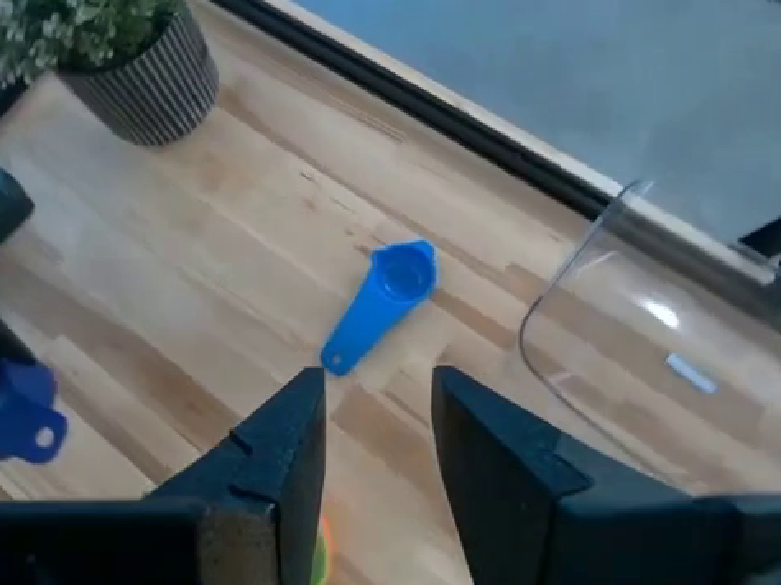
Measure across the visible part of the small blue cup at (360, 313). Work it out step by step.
Real span ≈ 13.6 cm
Edge pixels: (319, 356), (431, 243)
Span in the image = √((431 - 319)² + (356 - 243)²) = 159 px
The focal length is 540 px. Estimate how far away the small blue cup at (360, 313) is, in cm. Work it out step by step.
Depth = focal length · real span / span in the image = 540 · 13.6 / 159 = 46.2 cm
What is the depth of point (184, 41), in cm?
45.6
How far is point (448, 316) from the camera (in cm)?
46.2
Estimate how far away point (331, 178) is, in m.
0.506
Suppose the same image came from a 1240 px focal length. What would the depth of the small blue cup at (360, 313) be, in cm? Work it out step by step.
Depth = focal length · real span / span in the image = 1240 · 13.6 / 159 = 106.1 cm
